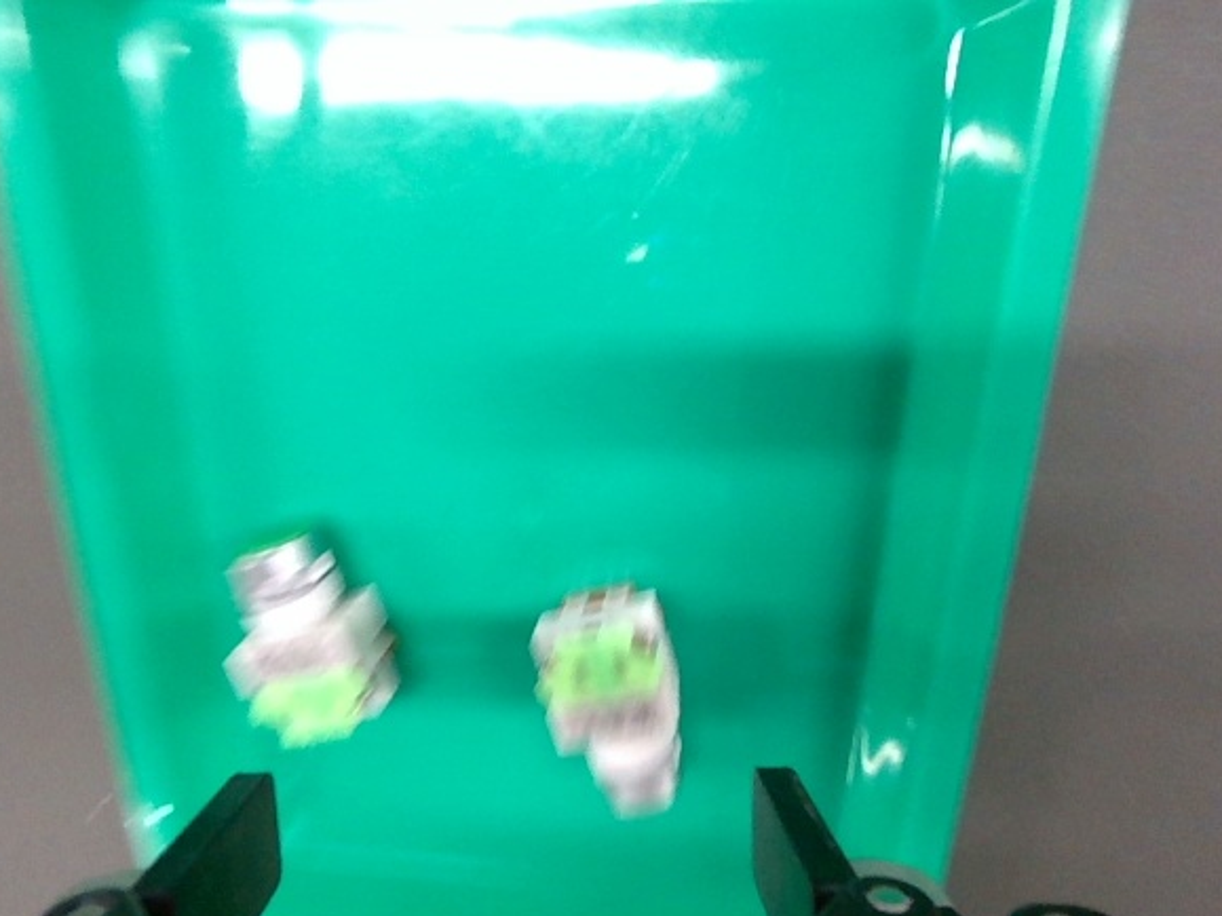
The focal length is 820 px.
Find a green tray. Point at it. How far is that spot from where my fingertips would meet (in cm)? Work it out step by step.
Where the fingertips would meet: pixel (518, 824), depth ≈ 16.4 cm
Green tray: pixel (543, 296), depth ≈ 22.9 cm
Forward = object depth - fingertip depth = 22.9 - 16.4 = 6.5 cm
Right of the fingertips ≈ 0.3 cm
Down from the fingertips ≈ -12.4 cm
Straight-line distance = sqrt(forward^2 + right^2 + down^2) = sqrt(6.5^2 + 0.3^2 + (-12.4)^2) = 14.0 cm
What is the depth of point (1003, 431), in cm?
20.0
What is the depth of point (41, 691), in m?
0.299
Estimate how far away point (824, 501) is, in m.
0.240
